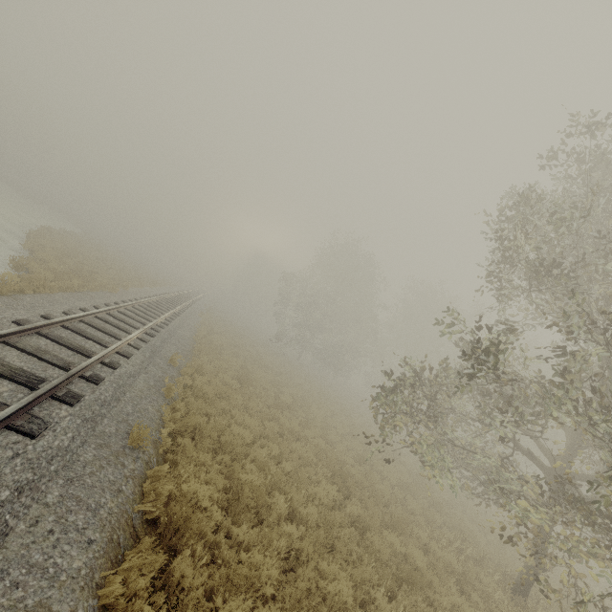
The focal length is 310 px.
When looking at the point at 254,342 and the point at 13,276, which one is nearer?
the point at 13,276

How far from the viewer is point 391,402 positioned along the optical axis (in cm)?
1066

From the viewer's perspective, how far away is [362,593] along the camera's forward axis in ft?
18.9

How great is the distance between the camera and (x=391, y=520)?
9406 millimetres

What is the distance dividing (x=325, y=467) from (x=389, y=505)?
112 inches

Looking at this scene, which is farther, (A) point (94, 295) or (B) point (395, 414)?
(A) point (94, 295)

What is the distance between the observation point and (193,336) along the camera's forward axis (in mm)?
18500

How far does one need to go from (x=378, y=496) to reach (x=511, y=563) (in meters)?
6.13

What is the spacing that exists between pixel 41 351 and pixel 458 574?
40.3 ft

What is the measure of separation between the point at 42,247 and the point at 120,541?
66.6 ft

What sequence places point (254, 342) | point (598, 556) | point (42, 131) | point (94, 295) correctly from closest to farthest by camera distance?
1. point (598, 556)
2. point (94, 295)
3. point (254, 342)
4. point (42, 131)

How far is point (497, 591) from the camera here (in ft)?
27.1

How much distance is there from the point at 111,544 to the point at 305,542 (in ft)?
11.3

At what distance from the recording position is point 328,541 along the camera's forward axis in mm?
6645

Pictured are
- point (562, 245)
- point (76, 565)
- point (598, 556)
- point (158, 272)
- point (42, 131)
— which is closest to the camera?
point (76, 565)

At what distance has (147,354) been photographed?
34.6 feet

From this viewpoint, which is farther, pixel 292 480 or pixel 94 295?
pixel 94 295

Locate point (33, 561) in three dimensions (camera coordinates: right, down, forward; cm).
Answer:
(-283, 266, 318)

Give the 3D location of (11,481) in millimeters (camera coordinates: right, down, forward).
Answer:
(-3557, 2122, 3701)

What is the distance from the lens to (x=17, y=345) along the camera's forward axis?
20.9 ft

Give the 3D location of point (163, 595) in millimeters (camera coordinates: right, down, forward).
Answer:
(-1858, 3759, 3977)

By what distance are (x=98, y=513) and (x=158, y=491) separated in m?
1.31

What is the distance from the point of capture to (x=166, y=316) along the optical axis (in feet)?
58.6
